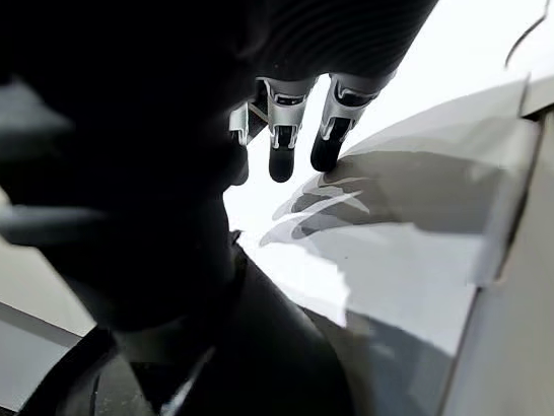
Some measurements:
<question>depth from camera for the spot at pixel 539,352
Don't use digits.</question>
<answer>seven centimetres</answer>
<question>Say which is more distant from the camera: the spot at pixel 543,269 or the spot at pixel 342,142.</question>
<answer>the spot at pixel 342,142</answer>
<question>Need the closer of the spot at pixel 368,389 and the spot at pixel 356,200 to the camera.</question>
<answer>the spot at pixel 368,389</answer>
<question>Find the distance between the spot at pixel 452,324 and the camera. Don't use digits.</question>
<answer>seven centimetres</answer>
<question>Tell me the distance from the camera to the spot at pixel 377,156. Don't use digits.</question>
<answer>fourteen centimetres</answer>
